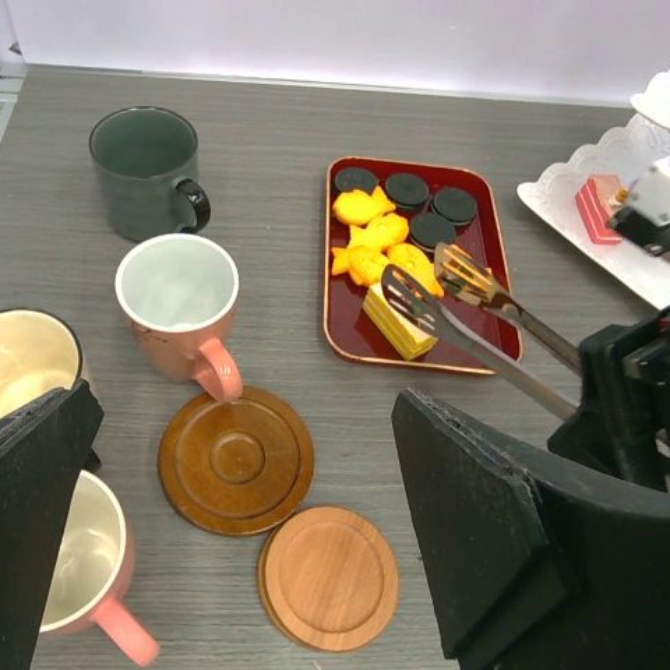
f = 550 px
If you pull the pink mug at pixel (175, 279) toward the centre of the photo, on which side of it are you, left or right?
Answer:
Right
If you stood in front of the camera facing into its lens, which hand would be on the side of the dark green mug at pixel (144, 147): left or right?
Answer:
Right
To set a sponge in the same half of the image as the dark green mug at pixel (144, 147), should the robot put it in the left or right half?
Answer:
Left
